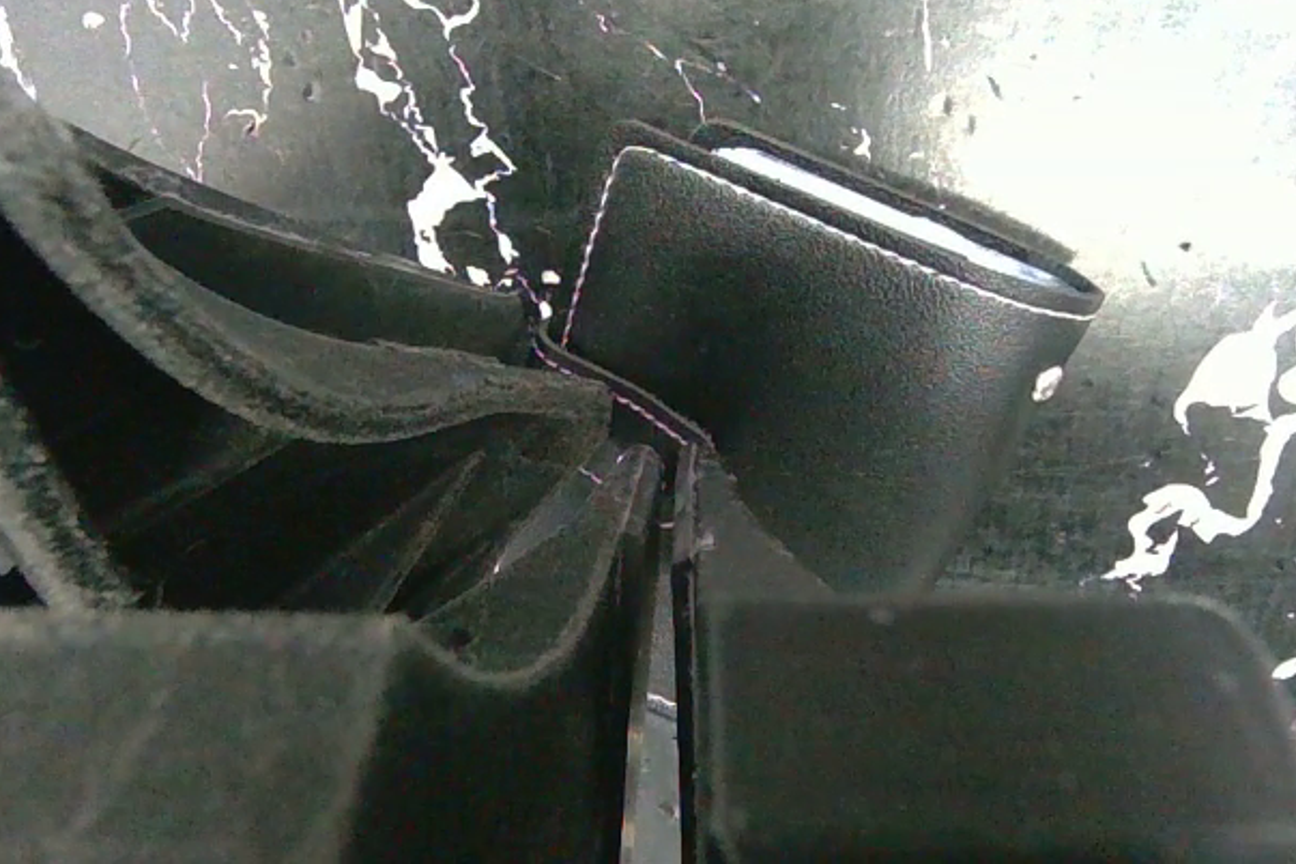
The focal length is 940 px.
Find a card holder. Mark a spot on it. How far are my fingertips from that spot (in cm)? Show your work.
Where the fingertips would meet: pixel (663, 468), depth ≈ 14.9 cm
Card holder: pixel (834, 321), depth ≈ 14.4 cm
Forward = object depth - fingertip depth = 14.4 - 14.9 = -0.5 cm
Right of the fingertips ≈ 2.7 cm
Down from the fingertips ≈ -2.3 cm
Total distance = √(forward² + right² + down²) = √((-0.5)² + 2.7² + (-2.3)²) = 3.6 cm
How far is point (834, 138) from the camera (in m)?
0.151
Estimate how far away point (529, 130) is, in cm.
15.7
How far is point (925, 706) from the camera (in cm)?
3.2
